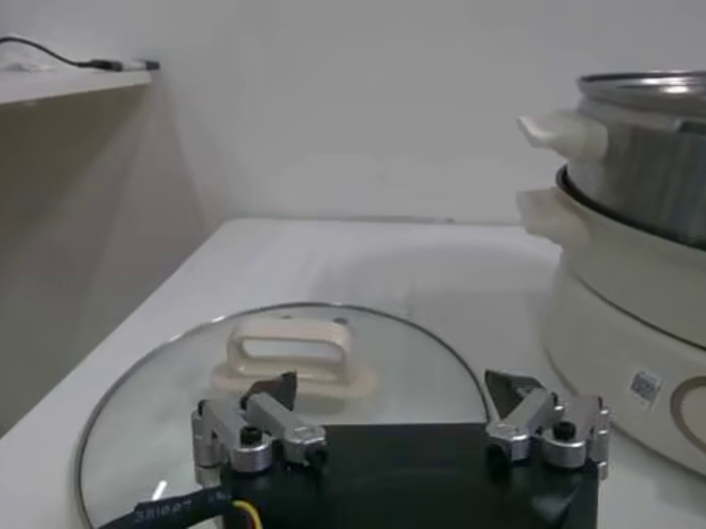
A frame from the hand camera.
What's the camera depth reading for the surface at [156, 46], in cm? 64.4 cm
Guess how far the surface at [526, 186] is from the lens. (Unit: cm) 65.7 cm
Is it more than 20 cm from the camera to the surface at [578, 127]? yes
